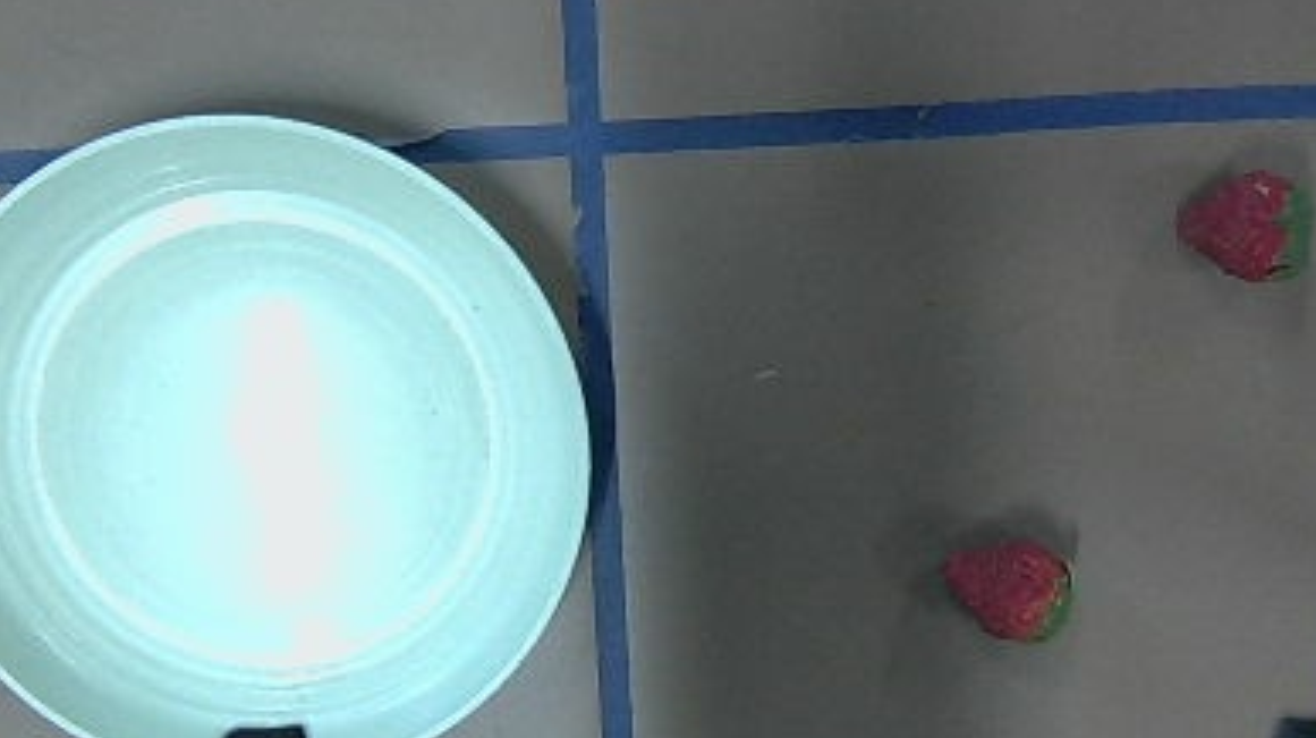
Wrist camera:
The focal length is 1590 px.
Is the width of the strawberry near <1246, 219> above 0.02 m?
Yes
